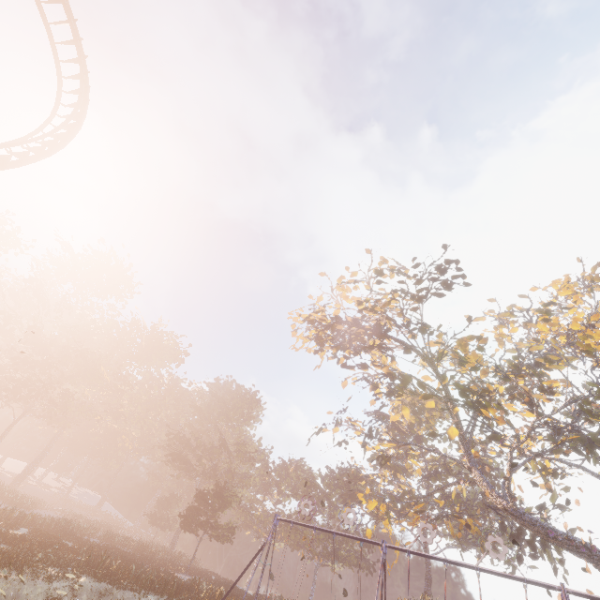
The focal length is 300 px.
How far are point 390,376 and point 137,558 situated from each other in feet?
97.3

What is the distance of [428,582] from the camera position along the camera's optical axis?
38.2 metres

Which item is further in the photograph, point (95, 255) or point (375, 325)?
point (95, 255)

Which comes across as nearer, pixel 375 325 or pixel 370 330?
pixel 375 325

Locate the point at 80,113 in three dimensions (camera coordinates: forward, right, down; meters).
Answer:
(17.83, -13.06, -11.06)

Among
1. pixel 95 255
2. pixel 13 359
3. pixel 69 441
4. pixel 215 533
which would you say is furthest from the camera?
pixel 69 441

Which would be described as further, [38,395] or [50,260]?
[50,260]

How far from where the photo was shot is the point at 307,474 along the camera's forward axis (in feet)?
192

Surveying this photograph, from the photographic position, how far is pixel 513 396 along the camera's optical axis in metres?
21.7

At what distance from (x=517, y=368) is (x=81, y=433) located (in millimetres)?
88142

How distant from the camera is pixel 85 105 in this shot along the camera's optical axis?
717 inches

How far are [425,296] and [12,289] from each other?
63.6 meters

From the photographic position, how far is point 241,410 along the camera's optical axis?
53938 millimetres

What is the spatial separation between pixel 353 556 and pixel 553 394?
37.0m

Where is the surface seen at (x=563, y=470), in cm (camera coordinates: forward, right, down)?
(2833, 2492, 1607)

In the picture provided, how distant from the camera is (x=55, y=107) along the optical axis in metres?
18.0

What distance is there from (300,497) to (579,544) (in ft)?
128

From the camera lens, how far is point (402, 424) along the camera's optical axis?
167 ft

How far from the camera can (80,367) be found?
54.5 metres

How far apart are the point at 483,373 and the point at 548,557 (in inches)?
611

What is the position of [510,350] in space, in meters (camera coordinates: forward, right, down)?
(25.59, 17.96, 4.28)

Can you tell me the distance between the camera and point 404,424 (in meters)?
49.6

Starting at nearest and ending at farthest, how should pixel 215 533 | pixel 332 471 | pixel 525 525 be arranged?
pixel 525 525
pixel 215 533
pixel 332 471
